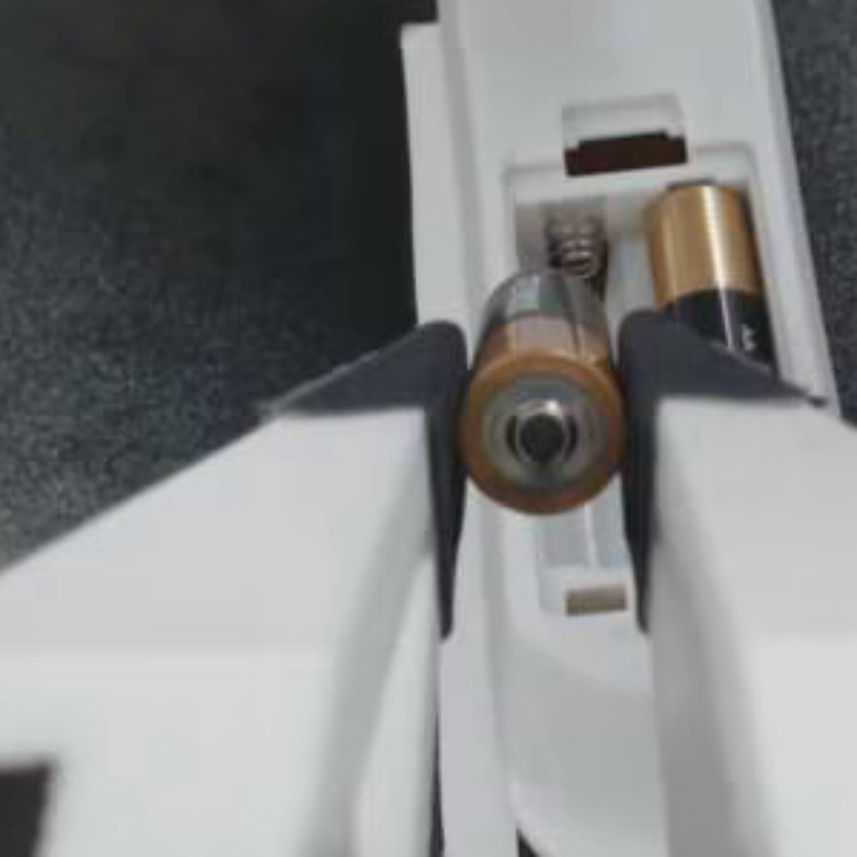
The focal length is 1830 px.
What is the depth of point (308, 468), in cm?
9.2
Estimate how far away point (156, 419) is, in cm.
25.2
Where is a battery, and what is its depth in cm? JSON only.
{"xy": [703, 253], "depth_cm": 23.1}
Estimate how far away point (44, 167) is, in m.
0.274
